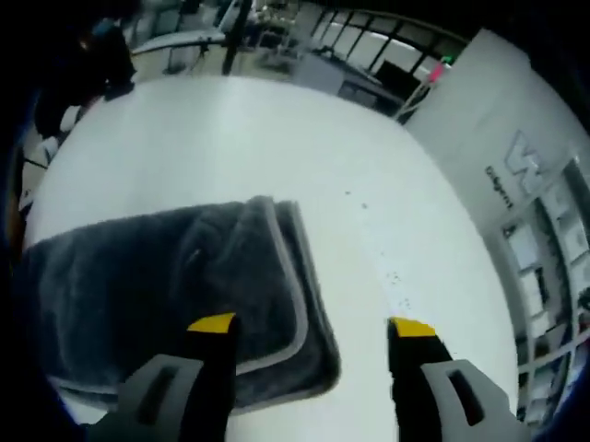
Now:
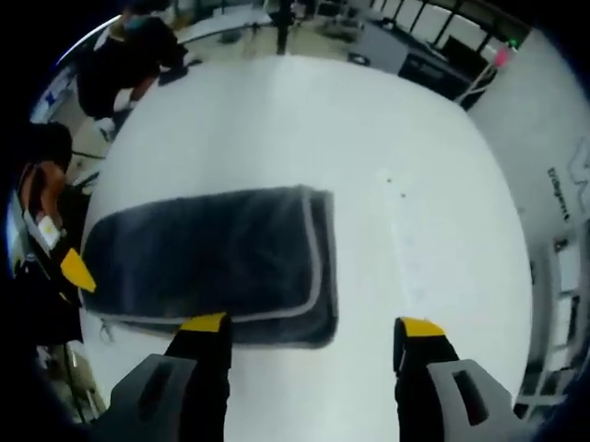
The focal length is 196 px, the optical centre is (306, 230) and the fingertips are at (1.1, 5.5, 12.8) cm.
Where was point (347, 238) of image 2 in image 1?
[321, 254]
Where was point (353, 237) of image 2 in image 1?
[328, 252]
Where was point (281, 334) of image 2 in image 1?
[270, 387]
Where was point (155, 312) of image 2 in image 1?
[98, 375]
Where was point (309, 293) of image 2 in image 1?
[295, 328]
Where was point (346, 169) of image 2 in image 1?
[304, 182]
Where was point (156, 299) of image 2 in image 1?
[98, 355]
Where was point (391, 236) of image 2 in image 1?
[363, 247]
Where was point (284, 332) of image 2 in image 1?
[272, 384]
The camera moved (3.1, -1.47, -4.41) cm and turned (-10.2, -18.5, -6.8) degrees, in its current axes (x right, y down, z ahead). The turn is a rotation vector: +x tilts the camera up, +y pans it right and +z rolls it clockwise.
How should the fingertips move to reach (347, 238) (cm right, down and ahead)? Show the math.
In image 1: (321, 254)
Lens distortion: small
Without the rotation = (321, 254) rotated by (10.2, 18.5, 6.8) degrees = (387, 225)
Parallax in x = 387 - 347 = 40 px
Pixels from centre = 387 - 306 = 81 px
Depth = (focal length · move right - pixels from centre · move ahead) / parallax = (196 · 3.1 - 81 · (-4.41)) / 40 = (607.6 - (-357.21)) / 40 = 964.81 / 40 = 24.1 cm
Right of the camera = (x - centre x) · depth / focal length = (347 - 306) · 24.1 / 196 = 5.0 cm
Down from the camera = (y - centre y) · depth / focal length = (238 - 230) · 24.1 / 196 = 1.0 cm
From the fingertips = (right, down, depth) - fingertips = (5.0, 1.0, 24.1) - (1.1, 5.5, 12.8) = (3.9, -4.5, 11.3) cm
Between the fingers? no
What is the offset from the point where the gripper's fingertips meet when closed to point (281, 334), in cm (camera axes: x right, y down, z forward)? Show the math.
In image 1: (270, 387)
Lens distortion: too large to triangulate
Depth ≈ 19.5 cm
Right of the camera ≈ -2.8 cm
Down from the camera ≈ 11.6 cm
From the fingertips = (right, down, depth) - fingertips = (-2.8, 11.6, 19.5) - (1.1, 5.5, 12.8) = (-3.9, 6.1, 6.7) cm
Between the fingers? no
